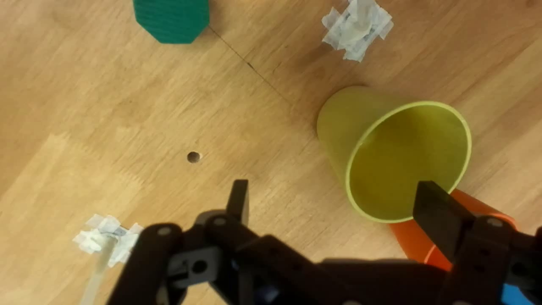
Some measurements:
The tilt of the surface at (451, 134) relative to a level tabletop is 71°.
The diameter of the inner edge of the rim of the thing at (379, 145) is 71 mm.
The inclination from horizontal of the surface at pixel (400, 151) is 84°.
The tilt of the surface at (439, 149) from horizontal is 73°.
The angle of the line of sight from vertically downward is 27°.
